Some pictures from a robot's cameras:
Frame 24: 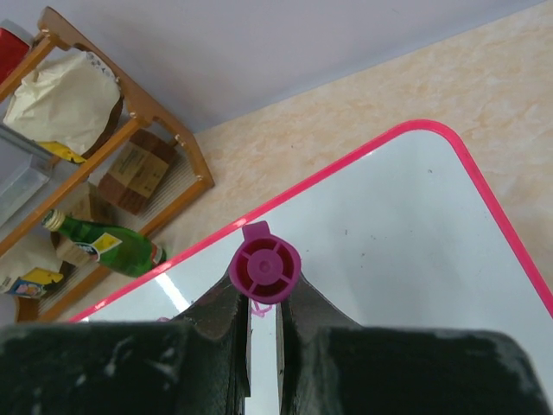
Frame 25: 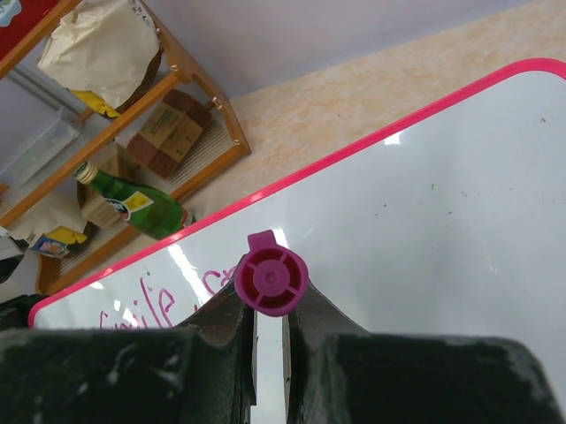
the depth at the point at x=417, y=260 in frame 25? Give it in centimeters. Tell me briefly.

19.3 centimetres from the camera.

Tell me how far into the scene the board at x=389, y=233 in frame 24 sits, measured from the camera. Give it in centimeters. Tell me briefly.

Looks like 19.9 centimetres.

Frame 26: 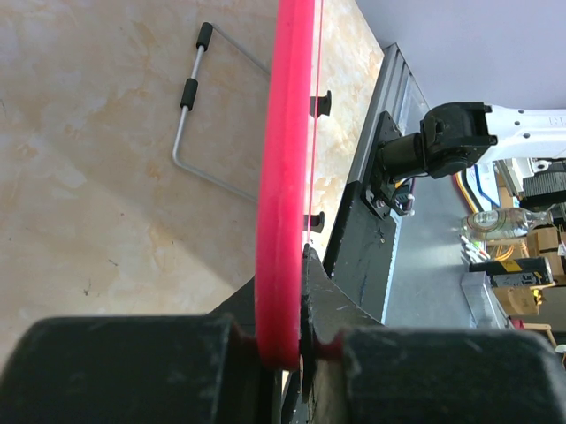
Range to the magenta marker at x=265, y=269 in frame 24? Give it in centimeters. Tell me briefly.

Close to 8.4 centimetres.

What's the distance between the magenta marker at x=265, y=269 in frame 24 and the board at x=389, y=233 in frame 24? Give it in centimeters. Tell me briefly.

Around 13.3 centimetres.

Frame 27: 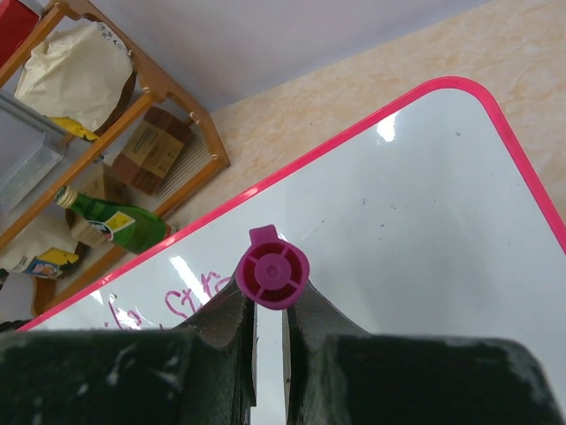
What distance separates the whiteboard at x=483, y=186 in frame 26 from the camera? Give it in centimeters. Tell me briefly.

Somewhere near 90.3 centimetres.

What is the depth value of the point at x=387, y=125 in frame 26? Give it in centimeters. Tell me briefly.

57.4 centimetres.

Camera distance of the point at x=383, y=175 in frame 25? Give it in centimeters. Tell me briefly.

Close to 19.2 centimetres.

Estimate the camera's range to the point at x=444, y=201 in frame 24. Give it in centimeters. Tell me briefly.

Roughly 18.9 centimetres.

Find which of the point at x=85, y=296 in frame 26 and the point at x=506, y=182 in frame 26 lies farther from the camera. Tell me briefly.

The point at x=506, y=182 in frame 26, I'd say.

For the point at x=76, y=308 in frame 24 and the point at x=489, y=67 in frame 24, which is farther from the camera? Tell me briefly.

The point at x=76, y=308 in frame 24 is farther.

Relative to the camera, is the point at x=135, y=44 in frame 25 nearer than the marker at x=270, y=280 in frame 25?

no

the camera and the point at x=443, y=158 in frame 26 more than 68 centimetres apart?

no

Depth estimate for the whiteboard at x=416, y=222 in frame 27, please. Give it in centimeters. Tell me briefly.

Depth: 18.9 centimetres.

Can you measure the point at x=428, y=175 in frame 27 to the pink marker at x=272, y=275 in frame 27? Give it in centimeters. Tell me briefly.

My estimate is 13.1 centimetres.

